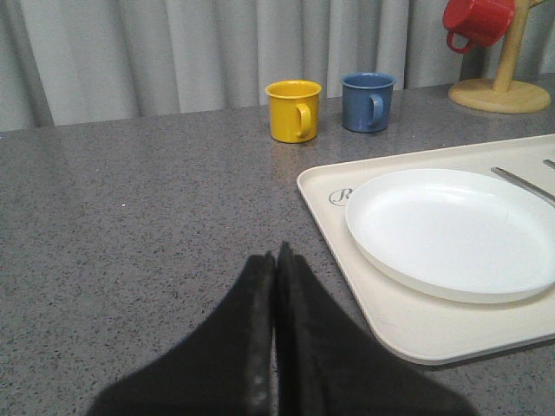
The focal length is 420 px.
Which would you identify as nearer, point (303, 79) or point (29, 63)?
point (29, 63)

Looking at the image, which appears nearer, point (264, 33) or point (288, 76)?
point (264, 33)

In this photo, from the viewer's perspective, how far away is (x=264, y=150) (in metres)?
0.574

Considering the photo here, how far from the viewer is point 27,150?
23.54 inches

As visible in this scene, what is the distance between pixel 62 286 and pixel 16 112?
43.2cm

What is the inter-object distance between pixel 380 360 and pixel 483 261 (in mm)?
324

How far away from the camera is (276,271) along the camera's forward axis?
0.375ft

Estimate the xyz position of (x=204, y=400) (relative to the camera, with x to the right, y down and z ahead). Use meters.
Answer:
(-0.010, 0.027, 0.055)

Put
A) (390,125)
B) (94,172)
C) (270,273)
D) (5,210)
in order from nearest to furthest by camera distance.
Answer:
(270,273) < (5,210) < (94,172) < (390,125)

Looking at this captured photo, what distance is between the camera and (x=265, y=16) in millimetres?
675

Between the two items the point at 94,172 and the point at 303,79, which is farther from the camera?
the point at 303,79

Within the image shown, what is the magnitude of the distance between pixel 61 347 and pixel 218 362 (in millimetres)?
282

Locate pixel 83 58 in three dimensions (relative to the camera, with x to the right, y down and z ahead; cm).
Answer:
(-29.1, -19.5, 64.1)

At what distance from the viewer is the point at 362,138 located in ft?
1.959

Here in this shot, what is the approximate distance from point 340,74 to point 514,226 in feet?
1.427

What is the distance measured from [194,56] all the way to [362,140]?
0.980 feet

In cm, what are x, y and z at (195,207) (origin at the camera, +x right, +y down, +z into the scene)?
(-8.7, 2.0, 44.9)

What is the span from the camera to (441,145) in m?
0.568

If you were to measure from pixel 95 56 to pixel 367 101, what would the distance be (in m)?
0.408

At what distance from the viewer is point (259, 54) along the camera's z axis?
0.706m

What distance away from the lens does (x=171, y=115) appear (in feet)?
2.331

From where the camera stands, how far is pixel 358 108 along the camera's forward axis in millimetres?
598

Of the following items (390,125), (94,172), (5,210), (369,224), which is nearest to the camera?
(369,224)
